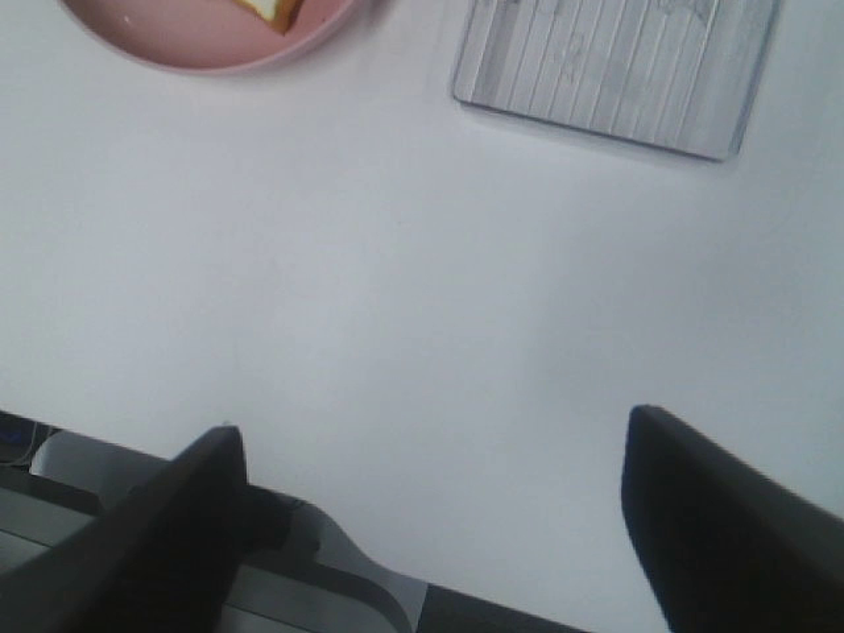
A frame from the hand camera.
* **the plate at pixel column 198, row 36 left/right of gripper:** left
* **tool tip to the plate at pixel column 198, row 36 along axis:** 11.0 in
